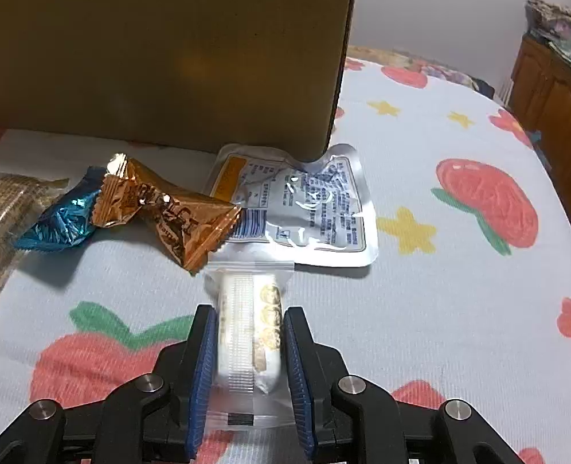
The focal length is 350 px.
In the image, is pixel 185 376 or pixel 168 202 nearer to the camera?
pixel 185 376

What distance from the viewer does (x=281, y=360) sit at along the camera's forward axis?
10.8 cm

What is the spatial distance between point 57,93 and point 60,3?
0.206ft

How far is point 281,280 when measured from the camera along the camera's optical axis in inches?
5.33

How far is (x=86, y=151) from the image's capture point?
186mm

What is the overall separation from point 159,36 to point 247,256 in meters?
0.11

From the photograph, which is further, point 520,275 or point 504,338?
point 520,275

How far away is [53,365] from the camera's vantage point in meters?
0.10

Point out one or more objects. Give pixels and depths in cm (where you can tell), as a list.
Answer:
- flat silver pouch (302, 202): 15.3 cm
- orange foil wrapper (165, 208): 13.9 cm
- clear wrapper (248, 334)
- blue foil wrapper (62, 219): 12.6 cm
- tall cardboard box (142, 47): 14.3 cm
- white flower-and-strawberry sheet (457, 317): 13.7 cm

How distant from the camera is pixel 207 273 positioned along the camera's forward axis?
0.14 m

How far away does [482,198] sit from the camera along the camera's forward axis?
0.19 meters

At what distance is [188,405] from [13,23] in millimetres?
215

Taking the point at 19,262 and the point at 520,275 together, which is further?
the point at 520,275

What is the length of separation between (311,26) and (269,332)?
0.12 meters

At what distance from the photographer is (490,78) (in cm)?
173.8

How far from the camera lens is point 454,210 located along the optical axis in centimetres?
18.3

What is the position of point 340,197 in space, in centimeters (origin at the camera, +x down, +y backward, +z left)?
(-1.5, -15.7, -2.5)

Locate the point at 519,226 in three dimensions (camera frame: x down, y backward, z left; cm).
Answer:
(-0.3, -18.1, -14.3)
